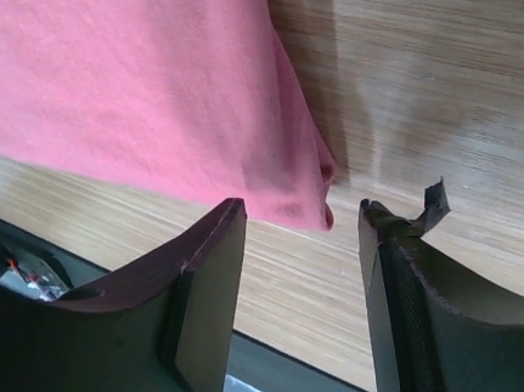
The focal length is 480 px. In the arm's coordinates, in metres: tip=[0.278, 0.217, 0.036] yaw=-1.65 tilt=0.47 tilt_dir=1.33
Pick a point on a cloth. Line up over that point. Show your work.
Cloth: at (97, 39)
Spot straight below the gripper: (314, 186)
Offset right in the picture ≈ -0.073 m
Offset up in the picture ≈ 0.037 m
Picture right, in the arm's axes = (cos(yaw), sin(yaw)) = (cos(-1.65), sin(-1.65)) = (-0.079, -0.997)
Picture up, in the arm's axes = (-sin(yaw), cos(yaw)) = (0.997, -0.079)
Move = offset right × picture right + offset up × picture up = -0.073 × (-0.079, -0.997) + 0.037 × (0.997, -0.079) = (0.043, 0.070) m
New position = tip + move = (0.278, 0.217) + (0.043, 0.070) = (0.321, 0.287) m
Length of the move = √(0.043² + 0.070²) = 0.082 m
Already lined up (within 0.02 m)? 0.082 ≥ 0.02, so no
